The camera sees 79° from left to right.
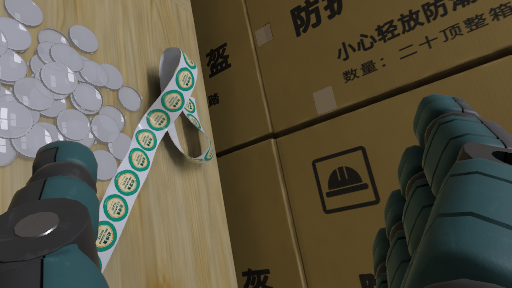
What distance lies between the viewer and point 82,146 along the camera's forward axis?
16.5cm

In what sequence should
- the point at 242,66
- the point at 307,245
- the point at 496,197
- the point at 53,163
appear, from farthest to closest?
the point at 242,66
the point at 307,245
the point at 53,163
the point at 496,197

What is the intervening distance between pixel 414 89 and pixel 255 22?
1.573 feet

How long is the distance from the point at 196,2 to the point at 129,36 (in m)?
0.442

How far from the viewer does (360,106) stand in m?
0.749

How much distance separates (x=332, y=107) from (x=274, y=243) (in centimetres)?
36.6

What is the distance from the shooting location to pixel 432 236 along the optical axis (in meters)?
0.059

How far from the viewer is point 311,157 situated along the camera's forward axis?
2.510 ft

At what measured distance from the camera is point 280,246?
77.4 centimetres

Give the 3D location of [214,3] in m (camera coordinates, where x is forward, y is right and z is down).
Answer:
(0.999, -0.133, -0.450)

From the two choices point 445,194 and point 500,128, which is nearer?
point 445,194

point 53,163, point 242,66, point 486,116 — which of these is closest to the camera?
point 53,163

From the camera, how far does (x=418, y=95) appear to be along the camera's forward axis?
648 millimetres

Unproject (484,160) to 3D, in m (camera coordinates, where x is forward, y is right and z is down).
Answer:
(0.083, 0.061, 0.004)

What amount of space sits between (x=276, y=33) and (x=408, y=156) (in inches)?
30.17

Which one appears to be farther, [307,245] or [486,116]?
[307,245]

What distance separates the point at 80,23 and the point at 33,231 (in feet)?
2.000

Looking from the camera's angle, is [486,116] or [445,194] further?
[486,116]

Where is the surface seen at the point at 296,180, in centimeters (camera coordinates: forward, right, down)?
(78.1, 10.1, 9.1)

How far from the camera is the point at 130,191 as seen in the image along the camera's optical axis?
56.6cm

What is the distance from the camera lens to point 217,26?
0.981 meters

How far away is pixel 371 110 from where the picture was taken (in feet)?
2.289
